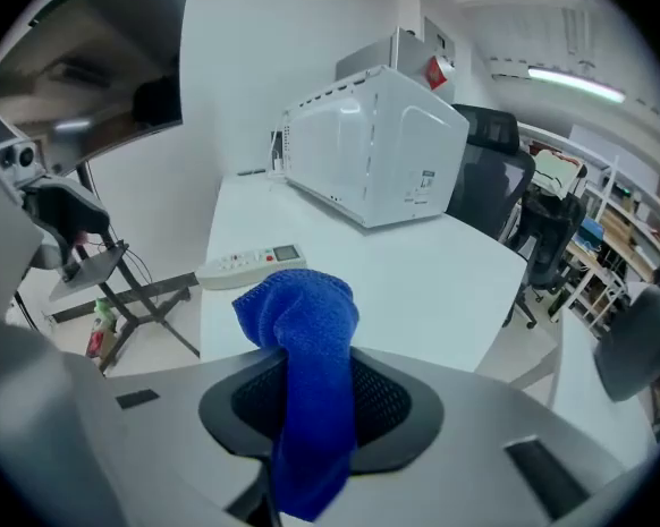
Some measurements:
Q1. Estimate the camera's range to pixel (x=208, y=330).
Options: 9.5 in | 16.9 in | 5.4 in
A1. 5.4 in

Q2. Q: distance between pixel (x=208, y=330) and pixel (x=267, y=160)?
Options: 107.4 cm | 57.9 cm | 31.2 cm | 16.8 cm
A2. 107.4 cm

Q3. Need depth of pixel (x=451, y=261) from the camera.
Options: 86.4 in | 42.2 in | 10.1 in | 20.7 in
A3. 10.1 in

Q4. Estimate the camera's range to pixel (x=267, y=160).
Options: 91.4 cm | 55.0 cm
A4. 91.4 cm

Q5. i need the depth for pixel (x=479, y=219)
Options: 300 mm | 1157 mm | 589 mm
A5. 589 mm

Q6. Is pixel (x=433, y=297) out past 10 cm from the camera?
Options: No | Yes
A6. Yes

